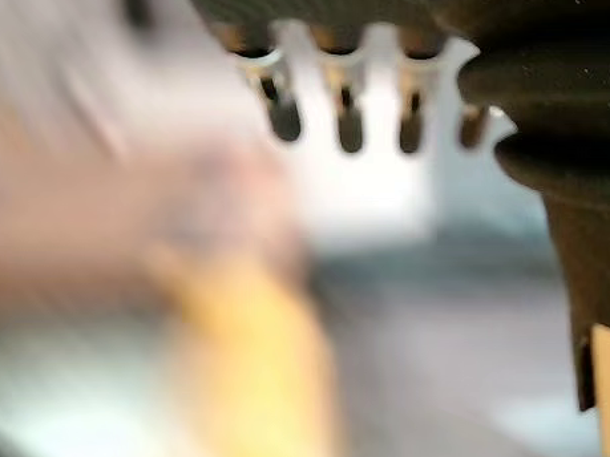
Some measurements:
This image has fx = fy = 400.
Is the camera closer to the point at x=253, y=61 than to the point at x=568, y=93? no
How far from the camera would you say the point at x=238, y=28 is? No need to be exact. approximately 0.09 m
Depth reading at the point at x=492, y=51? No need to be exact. approximately 0.07 m
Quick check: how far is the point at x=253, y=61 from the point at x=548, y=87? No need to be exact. approximately 0.10 m
